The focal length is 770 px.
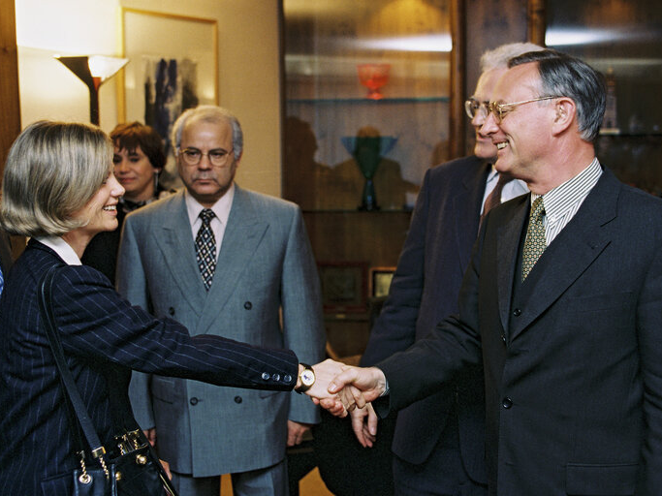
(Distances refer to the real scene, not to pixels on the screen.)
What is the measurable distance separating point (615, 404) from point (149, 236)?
66.3 inches

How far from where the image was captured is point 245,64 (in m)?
4.39

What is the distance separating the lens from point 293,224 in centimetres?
280

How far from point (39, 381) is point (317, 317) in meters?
1.27

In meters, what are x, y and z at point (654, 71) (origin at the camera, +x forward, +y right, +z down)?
(3.88, 1.62, -0.89)

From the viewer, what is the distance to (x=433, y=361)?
7.21 ft

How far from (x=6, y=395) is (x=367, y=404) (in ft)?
3.53

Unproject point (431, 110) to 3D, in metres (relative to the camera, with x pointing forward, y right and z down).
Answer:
(4.18, 0.54, -0.74)

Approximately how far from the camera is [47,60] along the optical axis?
11.3ft

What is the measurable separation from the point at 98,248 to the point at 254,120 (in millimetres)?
1586

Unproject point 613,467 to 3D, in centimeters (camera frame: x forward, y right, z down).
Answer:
(173, 63, 49)

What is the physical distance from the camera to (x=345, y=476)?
288 cm

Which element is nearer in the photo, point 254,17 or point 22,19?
point 22,19

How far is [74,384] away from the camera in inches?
66.3

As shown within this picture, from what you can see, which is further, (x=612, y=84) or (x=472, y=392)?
(x=612, y=84)

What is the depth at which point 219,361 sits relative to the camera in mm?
1925

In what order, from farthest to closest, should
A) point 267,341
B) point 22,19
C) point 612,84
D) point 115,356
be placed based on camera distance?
1. point 612,84
2. point 22,19
3. point 267,341
4. point 115,356

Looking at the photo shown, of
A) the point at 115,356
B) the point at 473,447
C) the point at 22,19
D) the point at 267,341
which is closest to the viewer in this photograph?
the point at 115,356

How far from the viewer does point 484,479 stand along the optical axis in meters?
2.27

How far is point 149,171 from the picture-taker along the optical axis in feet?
12.0

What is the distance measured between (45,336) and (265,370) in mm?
567

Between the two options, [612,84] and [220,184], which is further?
[612,84]

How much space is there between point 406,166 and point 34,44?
198 cm
